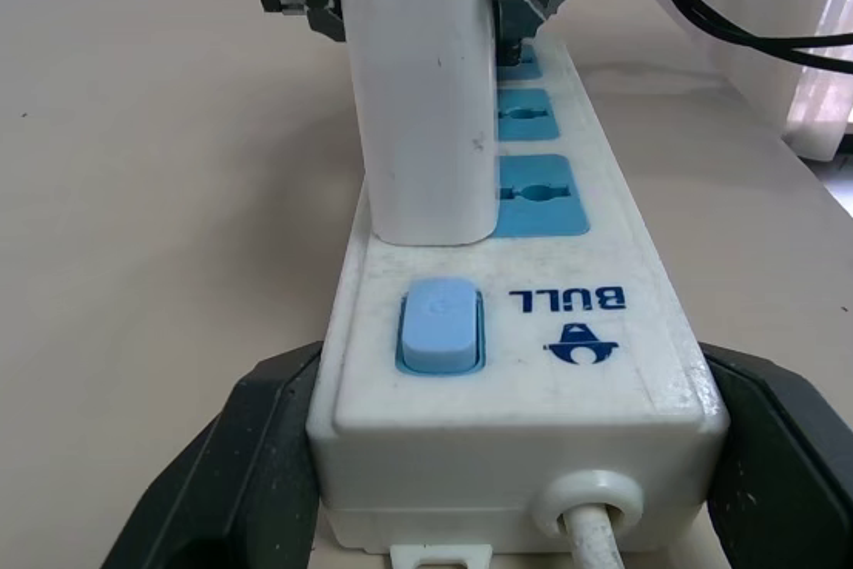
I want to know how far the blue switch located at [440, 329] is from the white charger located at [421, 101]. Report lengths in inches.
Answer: 1.4 inches.
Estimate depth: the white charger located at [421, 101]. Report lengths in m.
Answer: 0.094 metres.
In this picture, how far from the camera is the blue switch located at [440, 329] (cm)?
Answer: 8.8 centimetres.
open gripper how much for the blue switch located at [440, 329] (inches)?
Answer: 0.5 inches.
